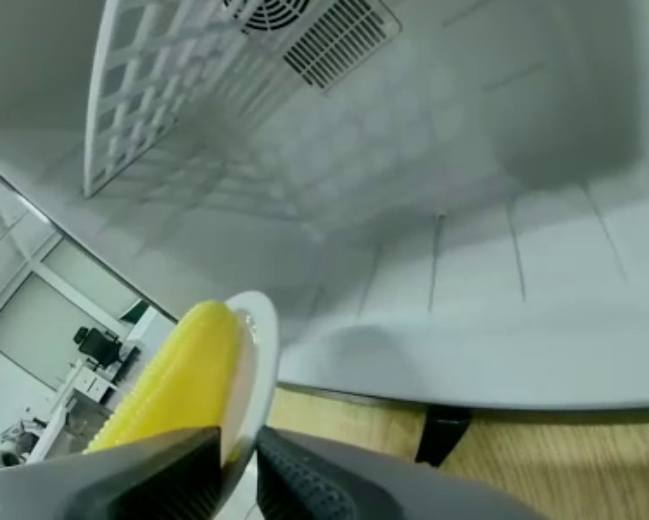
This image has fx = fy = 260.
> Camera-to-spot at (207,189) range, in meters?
around 0.277 m
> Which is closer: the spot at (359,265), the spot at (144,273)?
the spot at (144,273)
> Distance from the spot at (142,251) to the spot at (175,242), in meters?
around 0.035 m
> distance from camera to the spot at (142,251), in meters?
around 0.206 m
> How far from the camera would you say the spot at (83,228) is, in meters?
around 0.170 m
